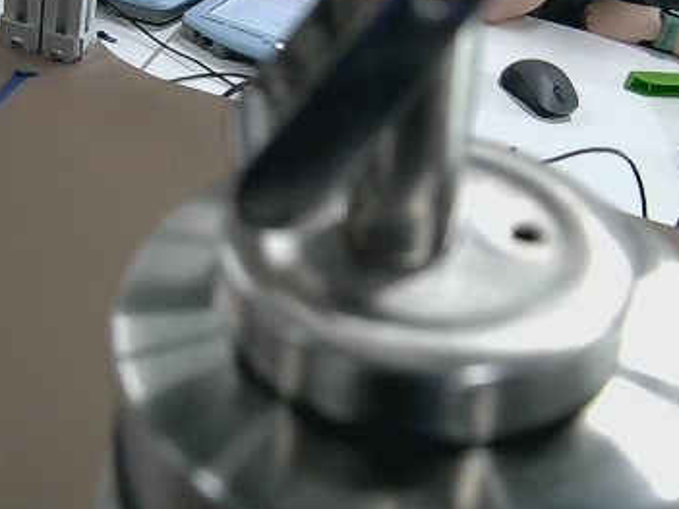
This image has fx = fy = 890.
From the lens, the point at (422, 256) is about one hundred thirty-three millimetres away.
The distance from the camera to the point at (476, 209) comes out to one hundred forty-three millimetres.
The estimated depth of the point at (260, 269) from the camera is one hundred thirty millimetres.
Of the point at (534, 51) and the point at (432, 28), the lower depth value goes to the point at (432, 28).
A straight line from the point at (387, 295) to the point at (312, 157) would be twenty-two millimetres long.
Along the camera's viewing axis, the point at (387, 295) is one hundred twenty-eight millimetres out.
